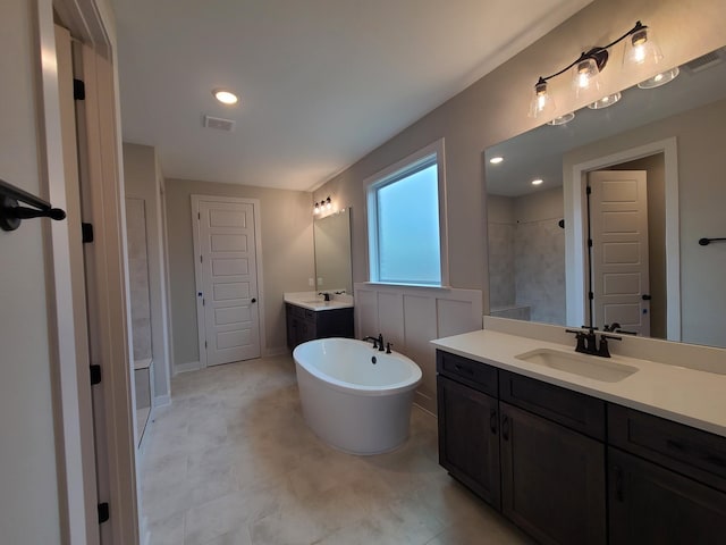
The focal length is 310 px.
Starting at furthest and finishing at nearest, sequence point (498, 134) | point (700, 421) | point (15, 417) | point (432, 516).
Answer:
point (498, 134)
point (432, 516)
point (700, 421)
point (15, 417)

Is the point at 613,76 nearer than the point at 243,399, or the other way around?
the point at 613,76

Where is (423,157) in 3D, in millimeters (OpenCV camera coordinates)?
(523, -992, 2637)

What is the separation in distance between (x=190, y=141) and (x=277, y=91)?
1.30 meters

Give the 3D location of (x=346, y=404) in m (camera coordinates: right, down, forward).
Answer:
(-0.12, 0.94, 2.18)

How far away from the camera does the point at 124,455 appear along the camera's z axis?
1.34 meters

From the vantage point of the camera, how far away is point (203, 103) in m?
2.31

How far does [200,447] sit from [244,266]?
8.61 feet

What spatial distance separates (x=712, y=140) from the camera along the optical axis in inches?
49.4

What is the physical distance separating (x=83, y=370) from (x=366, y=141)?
2802 mm

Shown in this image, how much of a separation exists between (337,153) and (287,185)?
148 cm

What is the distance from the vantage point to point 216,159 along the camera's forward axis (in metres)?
3.45

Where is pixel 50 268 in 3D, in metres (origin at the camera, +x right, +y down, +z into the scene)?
(-0.69, -0.01, 0.68)

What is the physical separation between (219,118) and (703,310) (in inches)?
128

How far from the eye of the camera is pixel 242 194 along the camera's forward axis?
14.7 feet

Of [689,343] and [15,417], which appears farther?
[689,343]

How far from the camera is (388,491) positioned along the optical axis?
6.07 feet

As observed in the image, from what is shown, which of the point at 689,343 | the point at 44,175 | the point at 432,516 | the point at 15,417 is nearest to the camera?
the point at 15,417

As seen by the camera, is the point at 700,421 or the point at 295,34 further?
the point at 295,34

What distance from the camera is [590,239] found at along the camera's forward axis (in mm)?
1696

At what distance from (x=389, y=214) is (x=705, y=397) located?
269 centimetres

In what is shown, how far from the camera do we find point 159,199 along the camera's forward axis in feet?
10.8

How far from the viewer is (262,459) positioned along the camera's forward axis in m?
2.19
